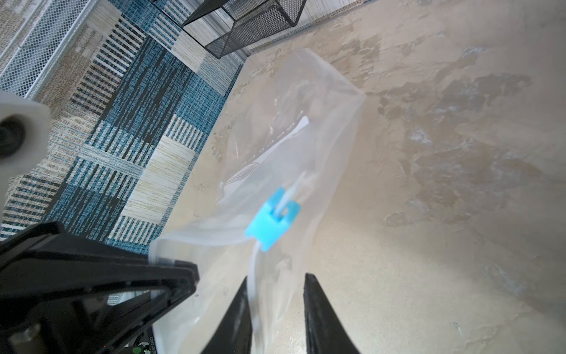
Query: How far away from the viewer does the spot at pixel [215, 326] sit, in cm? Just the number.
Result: 30.1
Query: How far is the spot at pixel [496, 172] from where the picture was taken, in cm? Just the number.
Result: 16.7
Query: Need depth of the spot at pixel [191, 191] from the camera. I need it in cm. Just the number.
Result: 55.6
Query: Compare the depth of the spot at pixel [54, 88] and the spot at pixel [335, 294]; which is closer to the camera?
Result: spot at pixel [335, 294]
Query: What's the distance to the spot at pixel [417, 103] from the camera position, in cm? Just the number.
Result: 23.2
